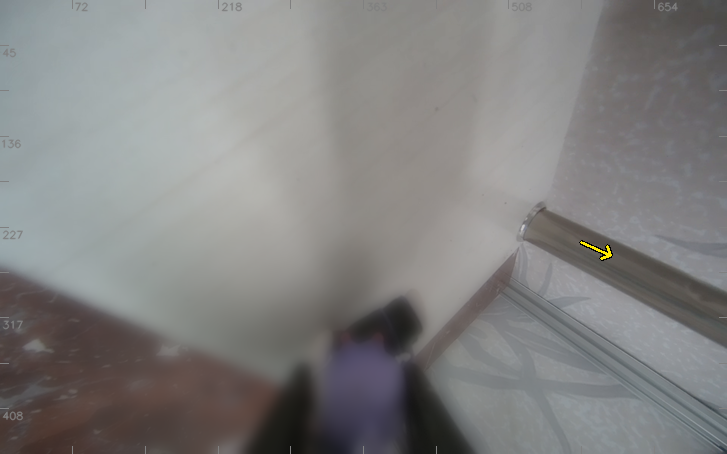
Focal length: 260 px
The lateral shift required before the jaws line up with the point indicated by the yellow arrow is 157 millimetres right.
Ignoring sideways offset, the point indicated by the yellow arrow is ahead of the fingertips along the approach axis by 68 millimetres.
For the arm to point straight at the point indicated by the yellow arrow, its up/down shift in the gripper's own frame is 4 millimetres up.
